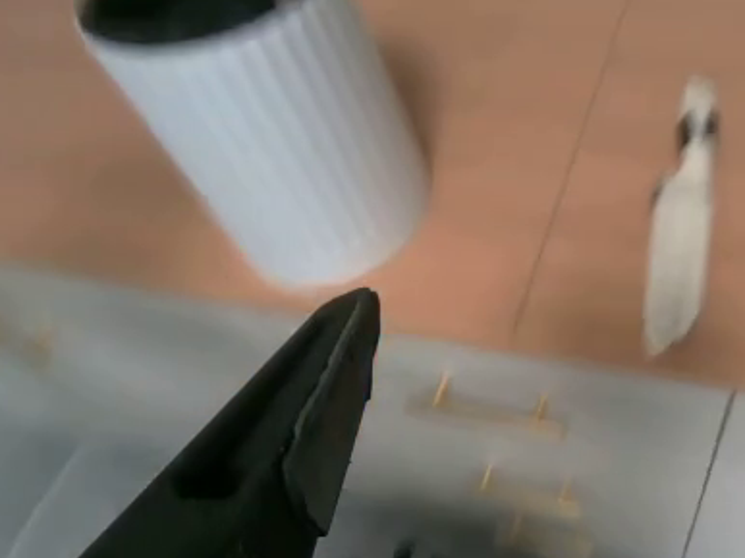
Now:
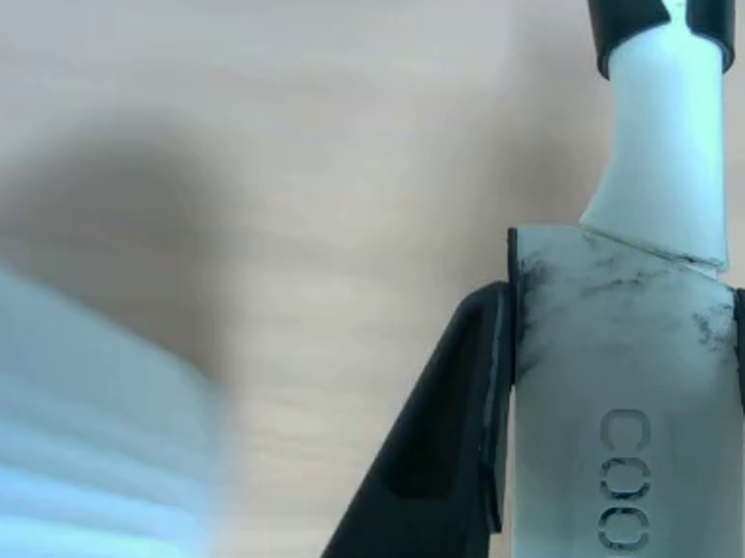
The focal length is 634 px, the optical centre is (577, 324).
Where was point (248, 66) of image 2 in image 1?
out of view
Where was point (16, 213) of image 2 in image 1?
hidden
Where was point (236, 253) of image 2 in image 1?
[420, 64]
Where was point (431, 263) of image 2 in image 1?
[546, 68]
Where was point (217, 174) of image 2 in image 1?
[408, 24]
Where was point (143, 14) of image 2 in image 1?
out of view
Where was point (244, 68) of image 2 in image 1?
out of view
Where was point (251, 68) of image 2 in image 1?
out of view
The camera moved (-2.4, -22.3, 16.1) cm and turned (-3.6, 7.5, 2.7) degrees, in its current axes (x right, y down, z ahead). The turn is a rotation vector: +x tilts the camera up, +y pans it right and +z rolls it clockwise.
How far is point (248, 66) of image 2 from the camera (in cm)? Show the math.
Same point in image 1: out of view, so can't triangulate
Depth: about 45.0 cm
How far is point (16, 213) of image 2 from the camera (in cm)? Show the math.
Same point in image 1: hidden, so can't triangulate
Depth: about 39.1 cm
